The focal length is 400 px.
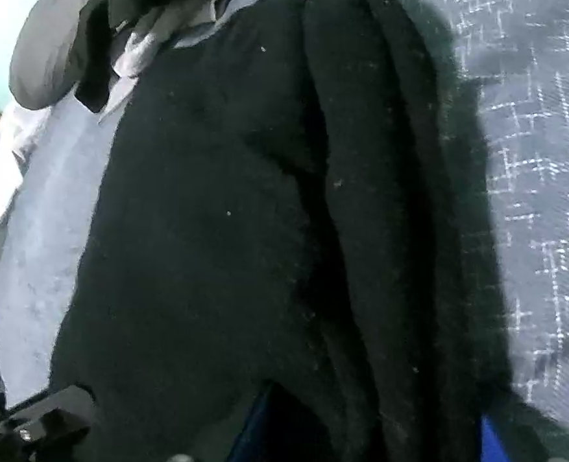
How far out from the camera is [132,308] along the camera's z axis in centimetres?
15.7

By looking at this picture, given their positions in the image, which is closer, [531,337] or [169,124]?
[531,337]

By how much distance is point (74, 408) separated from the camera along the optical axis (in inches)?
5.92

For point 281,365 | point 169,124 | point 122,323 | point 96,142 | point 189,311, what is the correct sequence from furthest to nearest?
point 96,142
point 169,124
point 122,323
point 189,311
point 281,365

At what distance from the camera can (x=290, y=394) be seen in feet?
0.35

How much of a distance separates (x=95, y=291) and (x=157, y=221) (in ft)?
0.17

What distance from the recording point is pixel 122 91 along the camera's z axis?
460 mm

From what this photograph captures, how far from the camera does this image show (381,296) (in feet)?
0.31

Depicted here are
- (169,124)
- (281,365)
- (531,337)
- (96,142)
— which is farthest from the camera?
(96,142)

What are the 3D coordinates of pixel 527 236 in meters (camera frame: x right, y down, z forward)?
(0.067, 0.000, 0.096)

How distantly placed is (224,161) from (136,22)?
0.37 m

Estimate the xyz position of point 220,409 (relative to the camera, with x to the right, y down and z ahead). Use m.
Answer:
(-0.022, 0.056, 0.117)

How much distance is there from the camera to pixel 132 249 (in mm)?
170

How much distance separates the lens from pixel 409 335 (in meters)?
0.09

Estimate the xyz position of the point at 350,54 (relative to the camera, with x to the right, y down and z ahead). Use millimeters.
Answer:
(19, -60, 124)

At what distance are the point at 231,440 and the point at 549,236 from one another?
9.8 centimetres

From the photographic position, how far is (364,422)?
0.301 ft

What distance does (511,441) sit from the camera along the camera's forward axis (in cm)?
6.7

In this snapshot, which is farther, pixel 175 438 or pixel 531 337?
pixel 175 438

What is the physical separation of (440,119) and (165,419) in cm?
14.6

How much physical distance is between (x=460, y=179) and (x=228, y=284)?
0.08 m

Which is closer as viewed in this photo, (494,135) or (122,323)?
(494,135)

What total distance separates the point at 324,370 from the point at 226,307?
0.04m
